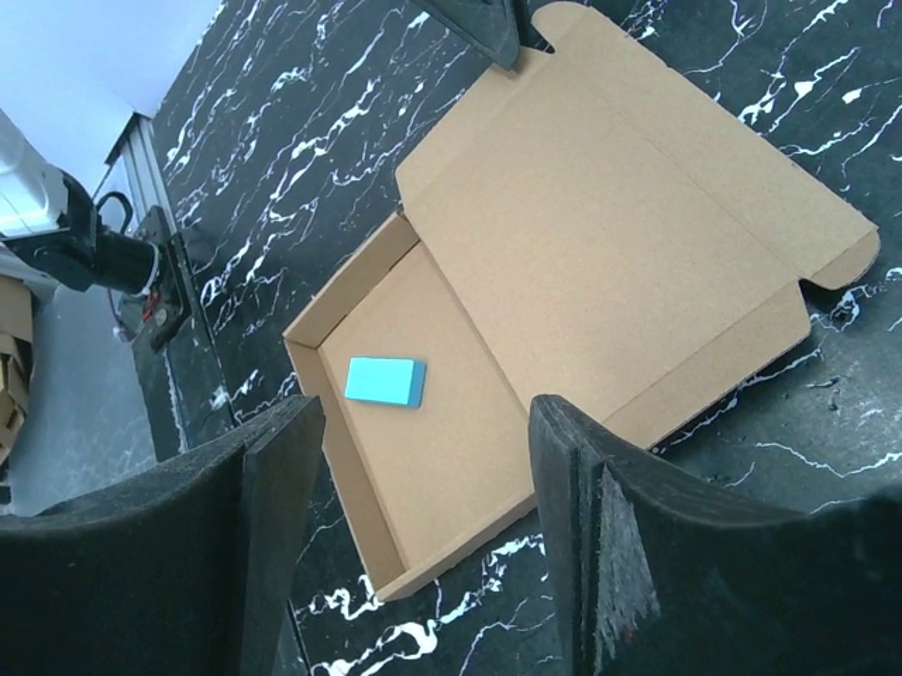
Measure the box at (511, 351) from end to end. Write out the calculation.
True size ~ 29.9 cm
Opposite edges: (352, 530), (726, 112)
Size in the image = sqrt((726 - 352)**2 + (530 - 112)**2) = 561 px
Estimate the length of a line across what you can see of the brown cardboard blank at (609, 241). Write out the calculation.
True size ~ 16.0 cm
Opposite edges: (500, 365), (725, 113)
Size in the image = sqrt((725 - 500)**2 + (365 - 113)**2) = 338 px
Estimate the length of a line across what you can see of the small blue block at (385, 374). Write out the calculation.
True size ~ 3.0 cm
Opposite edges: (382, 403), (388, 357)
Size in the image = sqrt((388 - 382)**2 + (403 - 357)**2) = 46 px
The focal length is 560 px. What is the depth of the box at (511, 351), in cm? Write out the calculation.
Depth = focal length * true size / size in the image = 560 * 29.9 / 561 = 29.8 cm
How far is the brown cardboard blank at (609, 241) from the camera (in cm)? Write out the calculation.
Depth = focal length * true size / size in the image = 560 * 16.0 / 338 = 26.5 cm
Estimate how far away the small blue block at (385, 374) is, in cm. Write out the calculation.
Depth = focal length * true size / size in the image = 560 * 3.0 / 46 = 36.5 cm
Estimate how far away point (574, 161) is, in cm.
29.5
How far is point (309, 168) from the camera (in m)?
0.497
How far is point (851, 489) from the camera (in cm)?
21.6
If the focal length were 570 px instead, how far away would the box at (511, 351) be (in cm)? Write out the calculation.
Depth = focal length * true size / size in the image = 570 * 29.9 / 561 = 30.4 cm
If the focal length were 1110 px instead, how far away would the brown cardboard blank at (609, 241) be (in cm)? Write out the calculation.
Depth = focal length * true size / size in the image = 1110 * 16.0 / 338 = 52.5 cm
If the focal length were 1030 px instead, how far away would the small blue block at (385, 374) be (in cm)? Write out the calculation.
Depth = focal length * true size / size in the image = 1030 * 3.0 / 46 = 67.2 cm
